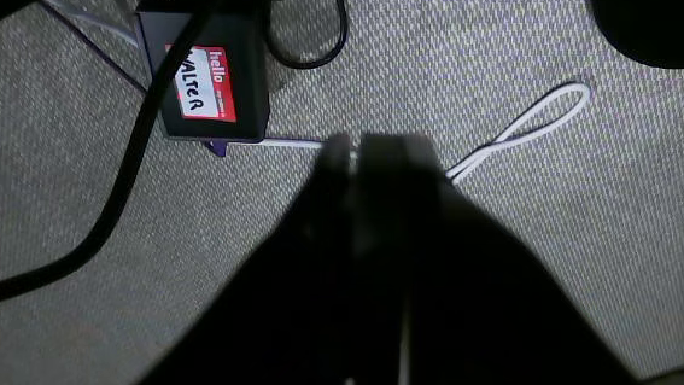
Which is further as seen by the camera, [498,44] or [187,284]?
[187,284]

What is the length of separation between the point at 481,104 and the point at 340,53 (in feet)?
0.539

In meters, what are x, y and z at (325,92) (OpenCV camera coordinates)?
(-0.016, -0.106, 0.722)

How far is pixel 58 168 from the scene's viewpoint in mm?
815

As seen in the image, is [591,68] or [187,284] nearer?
[591,68]

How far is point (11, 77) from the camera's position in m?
0.729

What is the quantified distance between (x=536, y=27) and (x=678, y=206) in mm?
344

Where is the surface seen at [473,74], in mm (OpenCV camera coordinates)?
(140, -123, 699)

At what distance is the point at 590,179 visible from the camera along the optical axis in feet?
2.612

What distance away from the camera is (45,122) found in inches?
30.21

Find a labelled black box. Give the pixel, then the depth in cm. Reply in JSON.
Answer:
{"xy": [205, 86], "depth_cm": 60.8}

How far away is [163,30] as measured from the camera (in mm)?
577

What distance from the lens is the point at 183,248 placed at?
90.2 centimetres

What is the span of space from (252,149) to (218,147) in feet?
0.126

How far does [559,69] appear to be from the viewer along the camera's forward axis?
27.25 inches

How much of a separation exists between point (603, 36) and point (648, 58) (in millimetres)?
55

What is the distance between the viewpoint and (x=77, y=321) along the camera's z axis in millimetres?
1020
